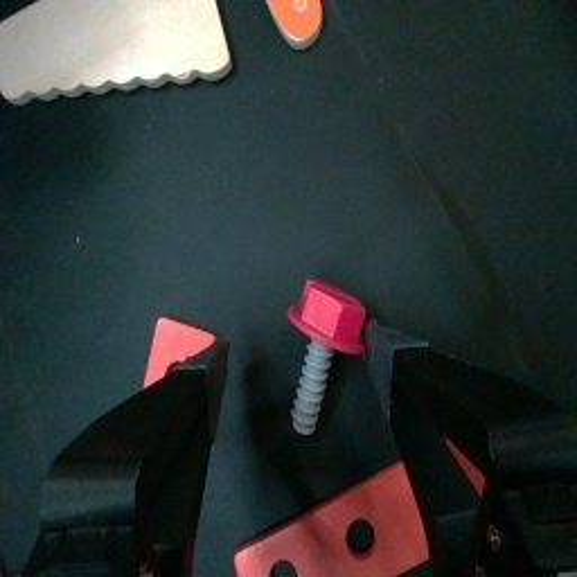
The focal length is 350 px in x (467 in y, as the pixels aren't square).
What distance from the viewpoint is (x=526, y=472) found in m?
0.071

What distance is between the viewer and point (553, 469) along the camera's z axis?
0.235 feet

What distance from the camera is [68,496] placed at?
68 millimetres

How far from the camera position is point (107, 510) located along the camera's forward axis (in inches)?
2.69

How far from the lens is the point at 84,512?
68 millimetres

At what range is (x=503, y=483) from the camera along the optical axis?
71mm

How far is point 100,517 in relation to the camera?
0.068 meters

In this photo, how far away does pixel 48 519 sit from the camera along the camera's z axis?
0.223 feet
